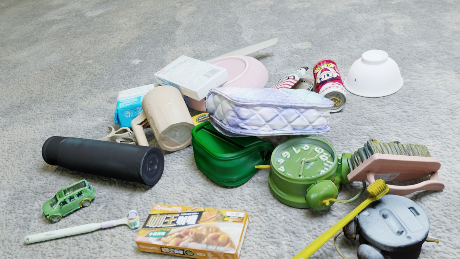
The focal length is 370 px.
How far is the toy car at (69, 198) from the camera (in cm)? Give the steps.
Edges: (43, 214), (94, 188)
True size across the view ≈ 9.9 cm
Size in the image = √((94 − 43)² + (214 − 188)²) = 57 px
Distance from the camera = focal length × true size / size in the image = 370 × 9.9 / 57 = 64.3 cm
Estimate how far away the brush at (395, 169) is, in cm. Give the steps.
Edges: (347, 175), (444, 186)
True size across the view ≈ 13.8 cm
Size in the image = √((444 − 347)² + (186 − 175)²) = 98 px
Distance from the camera = focal length × true size / size in the image = 370 × 13.8 / 98 = 52.1 cm
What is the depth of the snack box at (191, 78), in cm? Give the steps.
Edges: (154, 74), (228, 79)
True size across the view ≈ 15.5 cm
Size in the image = √((228 − 154)² + (79 − 74)²) = 74 px
Distance from the camera = focal length × true size / size in the image = 370 × 15.5 / 74 = 77.5 cm
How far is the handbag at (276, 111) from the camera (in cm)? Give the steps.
Edges: (205, 106), (332, 106)
True size across the view ≈ 21.6 cm
Size in the image = 332 − 205 = 127 px
Distance from the camera = focal length × true size / size in the image = 370 × 21.6 / 127 = 62.9 cm
